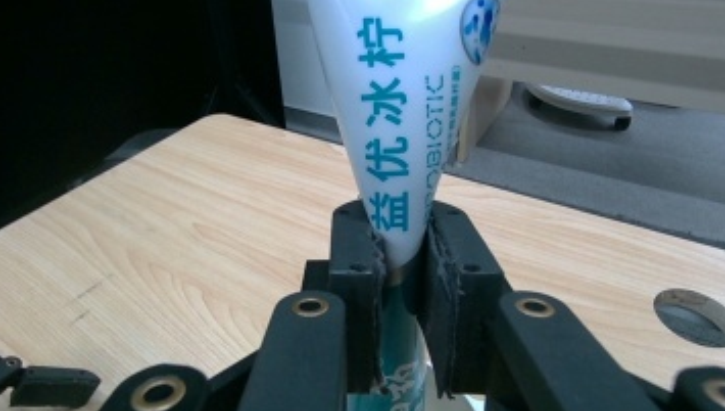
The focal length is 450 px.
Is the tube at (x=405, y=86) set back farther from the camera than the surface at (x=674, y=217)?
No.
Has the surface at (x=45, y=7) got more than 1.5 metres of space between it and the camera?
No.
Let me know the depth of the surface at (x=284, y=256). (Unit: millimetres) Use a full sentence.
From the lens, the surface at (x=284, y=256) is about 363 millimetres away.
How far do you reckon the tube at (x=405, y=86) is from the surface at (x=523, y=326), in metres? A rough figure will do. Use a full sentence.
From the tube at (x=405, y=86) to the surface at (x=523, y=326) it is 0.04 metres.
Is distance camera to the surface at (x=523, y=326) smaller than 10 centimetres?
Yes.
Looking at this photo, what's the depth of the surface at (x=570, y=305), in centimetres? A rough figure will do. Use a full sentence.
The surface at (x=570, y=305) has a depth from the camera of 31 centimetres.
